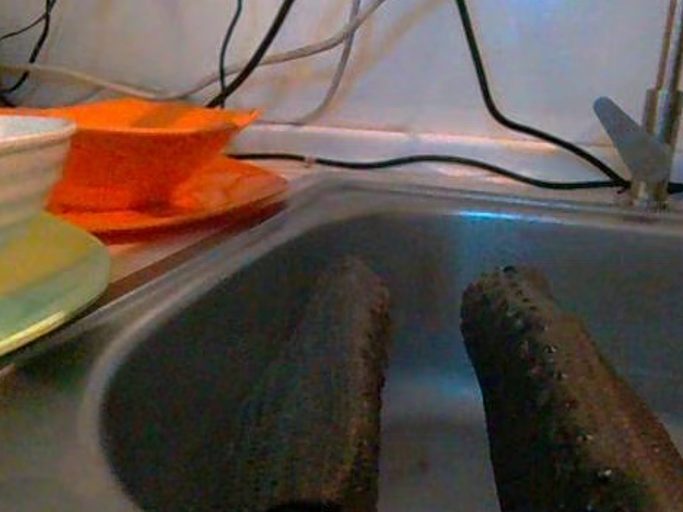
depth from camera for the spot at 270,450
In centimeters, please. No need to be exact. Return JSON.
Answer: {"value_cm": 6}
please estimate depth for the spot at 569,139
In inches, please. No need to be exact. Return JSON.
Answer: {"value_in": 19}
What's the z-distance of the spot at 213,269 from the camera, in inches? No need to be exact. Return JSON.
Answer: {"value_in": 13}
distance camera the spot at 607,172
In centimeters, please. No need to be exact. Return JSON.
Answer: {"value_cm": 46}
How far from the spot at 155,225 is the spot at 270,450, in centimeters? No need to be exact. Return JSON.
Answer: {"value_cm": 30}
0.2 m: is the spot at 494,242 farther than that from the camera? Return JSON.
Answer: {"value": true}
